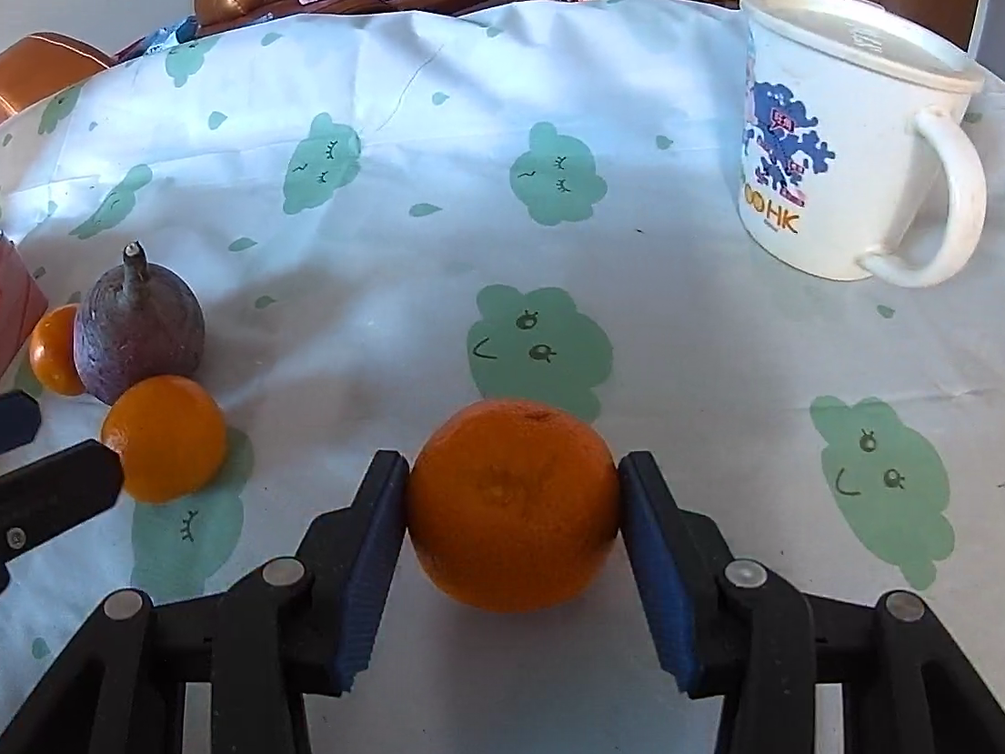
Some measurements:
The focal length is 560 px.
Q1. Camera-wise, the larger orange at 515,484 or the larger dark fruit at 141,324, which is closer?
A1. The larger orange is nearer the lens.

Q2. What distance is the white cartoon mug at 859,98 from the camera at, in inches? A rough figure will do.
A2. Depth: 6 in.

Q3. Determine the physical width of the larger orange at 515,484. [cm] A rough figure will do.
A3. It's about 4 cm across.

